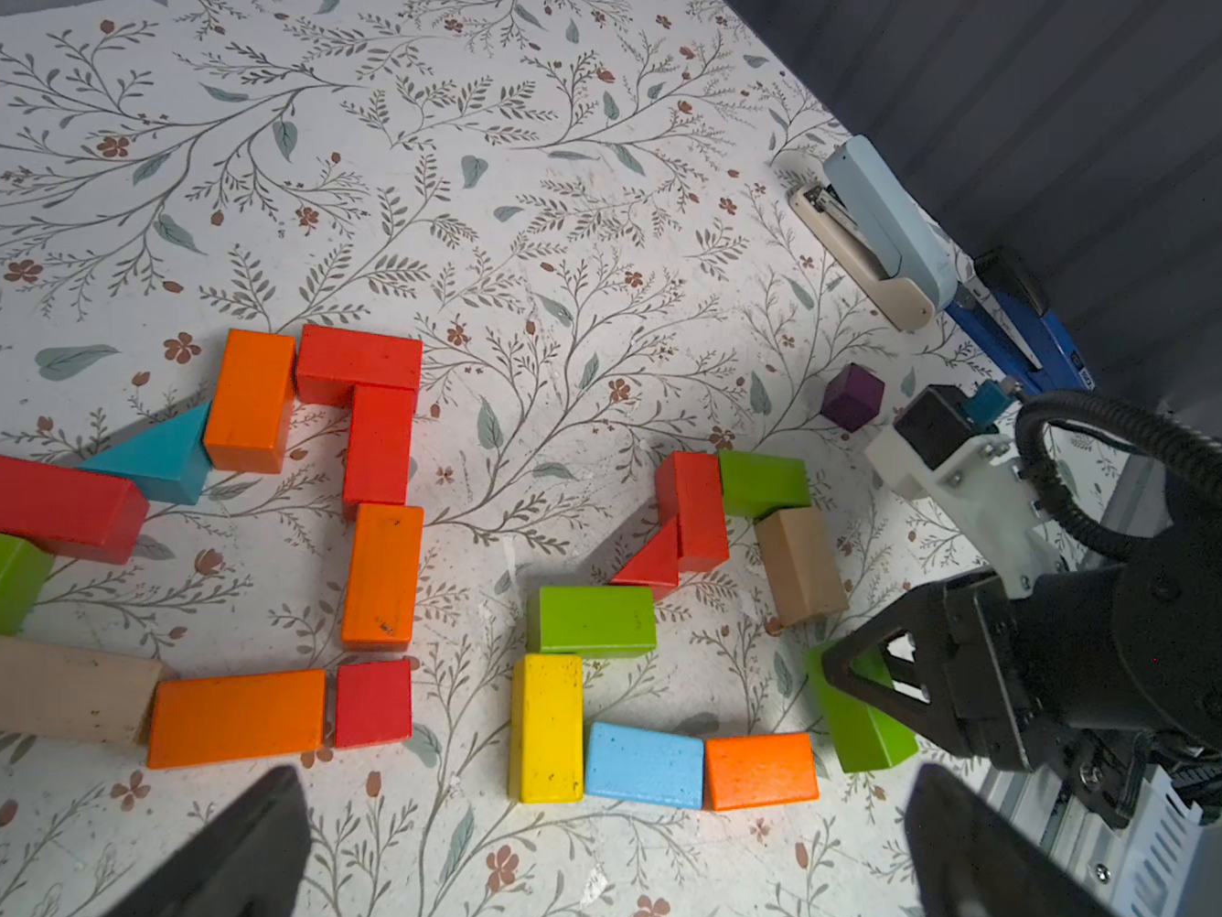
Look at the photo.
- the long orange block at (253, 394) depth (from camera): 0.293 metres.
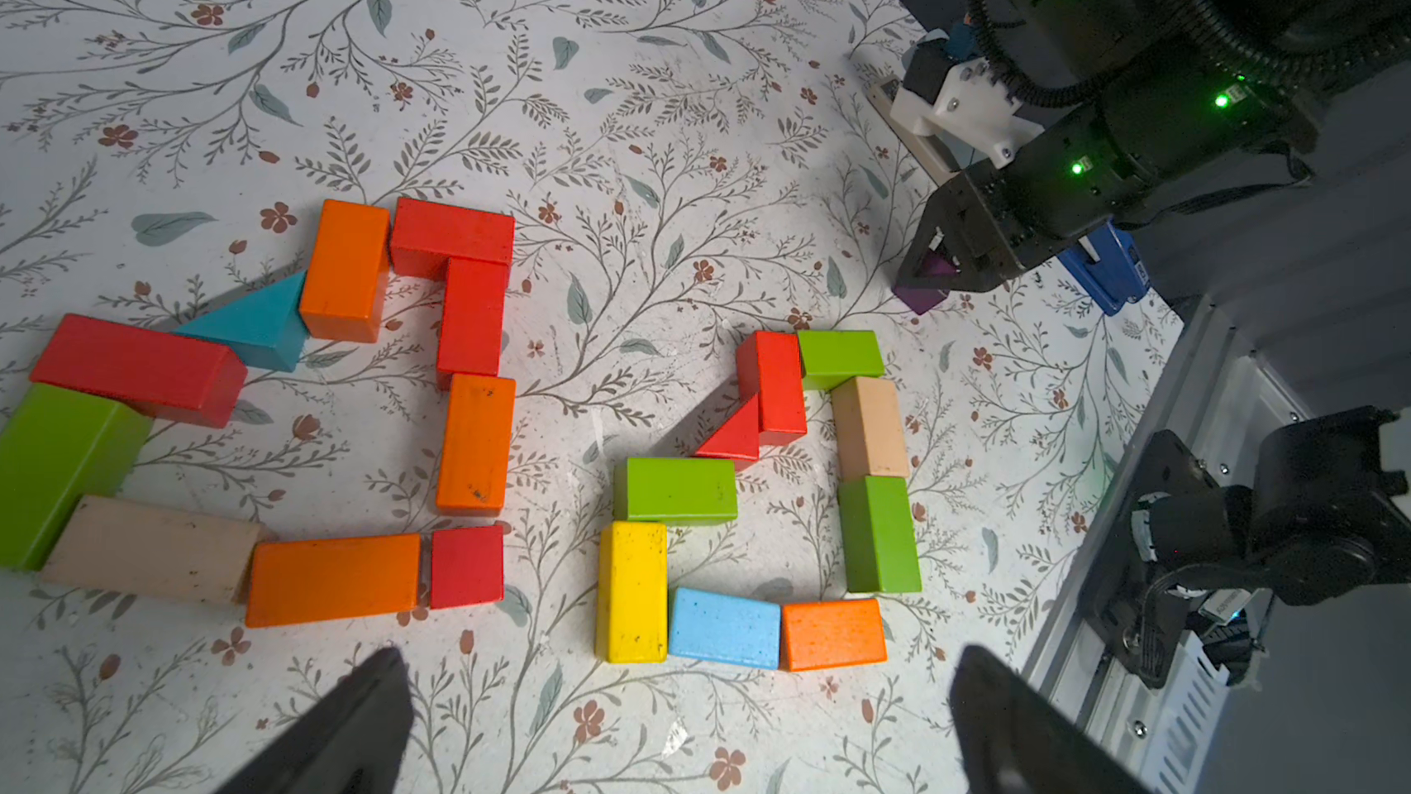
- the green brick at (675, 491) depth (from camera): 0.283 metres.
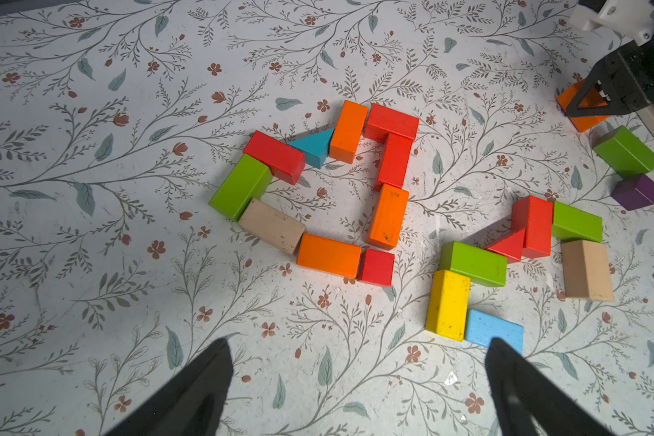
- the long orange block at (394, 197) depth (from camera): 0.277 metres.
